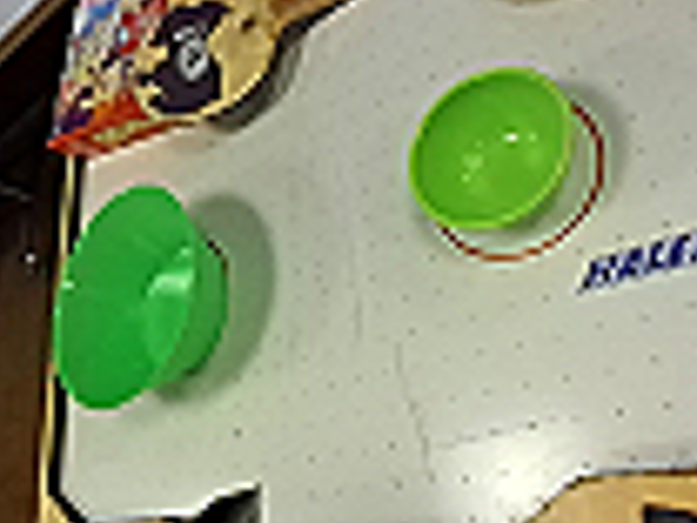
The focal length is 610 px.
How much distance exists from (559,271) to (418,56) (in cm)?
23.1

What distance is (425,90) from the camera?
0.49 metres

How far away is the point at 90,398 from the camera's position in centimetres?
54.9

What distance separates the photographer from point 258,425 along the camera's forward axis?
518mm

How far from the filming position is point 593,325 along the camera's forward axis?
0.36 m

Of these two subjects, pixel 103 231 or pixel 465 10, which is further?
pixel 103 231

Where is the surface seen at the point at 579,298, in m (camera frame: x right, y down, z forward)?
(0.145, 0.023, 0.374)

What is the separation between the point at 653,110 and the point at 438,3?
0.713ft

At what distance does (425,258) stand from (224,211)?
9.85 inches

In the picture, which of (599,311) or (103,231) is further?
(103,231)

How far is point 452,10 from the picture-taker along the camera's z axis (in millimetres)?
498

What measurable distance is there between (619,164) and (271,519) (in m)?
0.37

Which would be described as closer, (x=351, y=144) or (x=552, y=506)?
(x=552, y=506)

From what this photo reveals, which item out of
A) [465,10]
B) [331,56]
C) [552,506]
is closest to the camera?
[552,506]

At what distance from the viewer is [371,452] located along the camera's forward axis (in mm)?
443

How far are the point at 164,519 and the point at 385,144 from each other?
38.6 centimetres

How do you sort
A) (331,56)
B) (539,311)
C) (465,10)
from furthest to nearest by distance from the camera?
(331,56)
(465,10)
(539,311)

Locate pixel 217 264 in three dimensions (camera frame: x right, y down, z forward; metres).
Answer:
(-0.120, 0.003, 0.563)

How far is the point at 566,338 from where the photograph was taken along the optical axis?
1.224 feet

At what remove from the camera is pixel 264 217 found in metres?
0.58

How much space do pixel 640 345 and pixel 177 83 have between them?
1.625 feet

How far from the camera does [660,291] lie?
345 mm

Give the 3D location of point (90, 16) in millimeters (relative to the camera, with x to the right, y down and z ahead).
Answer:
(-344, -328, 815)
